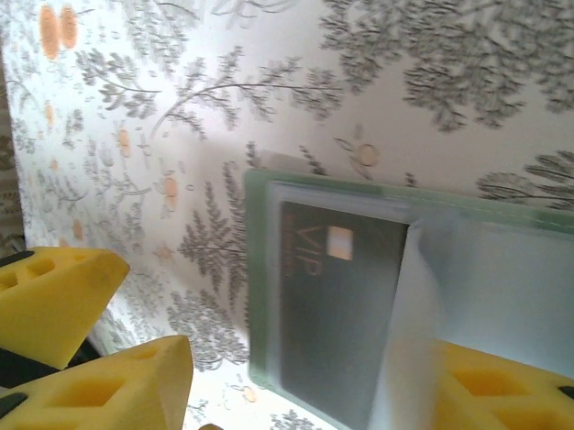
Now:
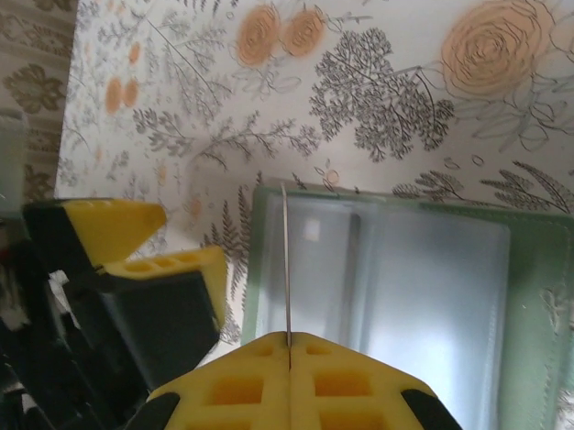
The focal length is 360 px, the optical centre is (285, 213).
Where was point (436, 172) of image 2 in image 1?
[572, 155]
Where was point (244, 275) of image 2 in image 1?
[244, 285]
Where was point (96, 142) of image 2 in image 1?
[43, 98]
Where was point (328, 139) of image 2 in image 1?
[357, 91]
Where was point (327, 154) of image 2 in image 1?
[357, 117]
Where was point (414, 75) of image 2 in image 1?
out of view
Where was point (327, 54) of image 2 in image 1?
out of view
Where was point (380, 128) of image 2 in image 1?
[456, 70]
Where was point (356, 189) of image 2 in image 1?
[410, 177]
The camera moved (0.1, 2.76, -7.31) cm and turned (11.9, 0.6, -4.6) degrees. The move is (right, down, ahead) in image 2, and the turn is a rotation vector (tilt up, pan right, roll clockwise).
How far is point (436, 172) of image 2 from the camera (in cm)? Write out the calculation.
In image 1: (572, 155)
Lens distortion: small
With the camera's turn undone = (572, 155) rotated by (-11.9, -0.6, 4.6) degrees = (565, 253)
Disparity in x = 565 - 436 = 129 px
Pixels from centre = 565 - 285 = 280 px
Depth = (focal length * move right - pixels from centre * move ahead) / disparity = (360 * 0.1 - 280 * (-7.31)) / 129 = (36 - (-2046.8)) / 129 = 2082.8 / 129 = 16.1 cm
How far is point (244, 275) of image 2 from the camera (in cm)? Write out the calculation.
In image 1: (244, 285)
Lens distortion: small
With the camera's turn undone = (244, 285) rotated by (-11.9, -0.6, 4.6) degrees = (228, 363)
Disparity in y = 363 - 275 = 88 px
Pixels from centre = 363 - 213 = 150 px
Depth = (focal length * move down - pixels from centre * move ahead) / disparity = (360 * 2.76 - 150 * (-7.31)) / 88 = (993.6 - (-1096.5)) / 88 = 2090.1 / 88 = 23.8 cm
